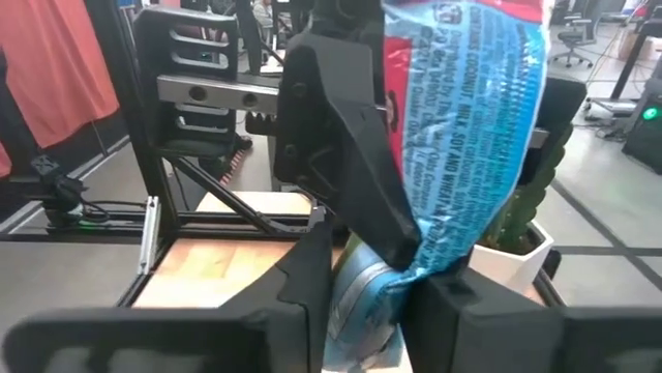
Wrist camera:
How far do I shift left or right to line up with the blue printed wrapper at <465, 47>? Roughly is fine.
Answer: right: 2 centimetres
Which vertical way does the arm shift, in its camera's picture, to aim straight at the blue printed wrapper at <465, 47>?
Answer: up
